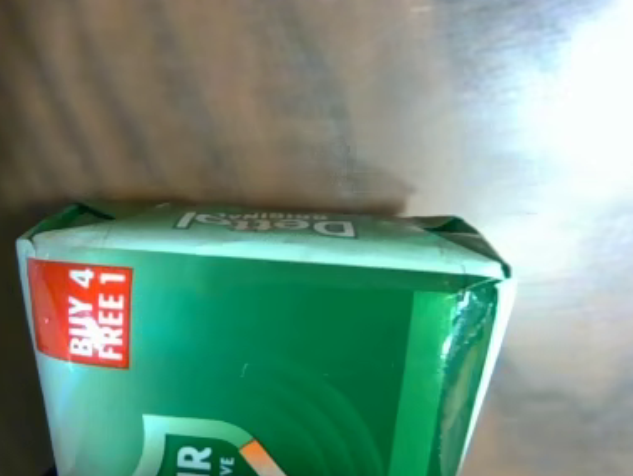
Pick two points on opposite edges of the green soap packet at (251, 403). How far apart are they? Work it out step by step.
Physical size ≈ 5.0 cm
Edge pixels: (46, 403), (481, 403)
Size in pixels = 481 − 46 = 435 px
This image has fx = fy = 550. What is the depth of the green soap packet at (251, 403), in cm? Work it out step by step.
Distance = focal length × physical size / size in pixels = 550 × 5.0 / 435 = 6.3 cm
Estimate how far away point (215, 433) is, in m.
0.061
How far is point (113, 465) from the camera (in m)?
0.064
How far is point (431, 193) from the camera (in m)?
0.081
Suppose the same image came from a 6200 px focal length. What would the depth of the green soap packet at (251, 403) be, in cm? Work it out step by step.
Distance = focal length × physical size / size in pixels = 6200 × 5.0 / 435 = 71.3 cm
